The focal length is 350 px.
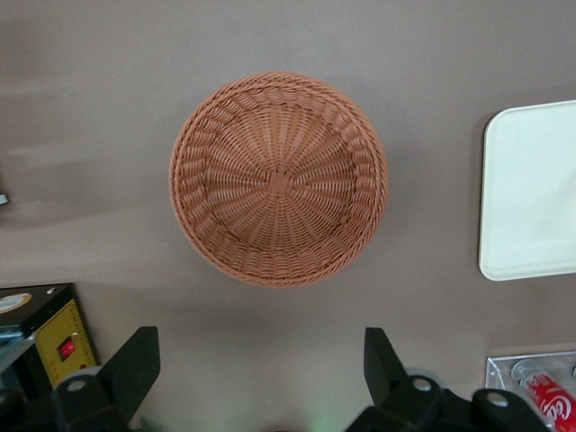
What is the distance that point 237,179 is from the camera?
507mm

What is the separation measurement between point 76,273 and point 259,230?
0.320 metres

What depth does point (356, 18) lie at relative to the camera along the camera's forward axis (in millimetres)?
450

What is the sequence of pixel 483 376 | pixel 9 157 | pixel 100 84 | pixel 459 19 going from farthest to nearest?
pixel 483 376 > pixel 9 157 > pixel 100 84 > pixel 459 19

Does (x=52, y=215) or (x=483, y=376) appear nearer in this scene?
(x=52, y=215)

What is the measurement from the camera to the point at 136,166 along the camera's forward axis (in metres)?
0.517

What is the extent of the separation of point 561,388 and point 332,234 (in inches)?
17.19

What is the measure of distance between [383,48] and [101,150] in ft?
1.393

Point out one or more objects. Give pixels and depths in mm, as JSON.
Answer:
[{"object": "wicker basket", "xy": [278, 180], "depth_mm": 506}]

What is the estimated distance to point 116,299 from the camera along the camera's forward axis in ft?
1.935

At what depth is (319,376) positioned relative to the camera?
0.635m

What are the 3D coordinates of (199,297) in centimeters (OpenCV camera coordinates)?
(-15.3, 12.9, 58.6)

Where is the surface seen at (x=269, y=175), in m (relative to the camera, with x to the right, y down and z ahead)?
(-0.030, -0.066, 0.503)

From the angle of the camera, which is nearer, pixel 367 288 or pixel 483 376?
pixel 367 288

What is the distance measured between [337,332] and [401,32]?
18.48 inches

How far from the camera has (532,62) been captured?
1.522 ft

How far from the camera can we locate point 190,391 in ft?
2.136

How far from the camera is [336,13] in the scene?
17.68 inches
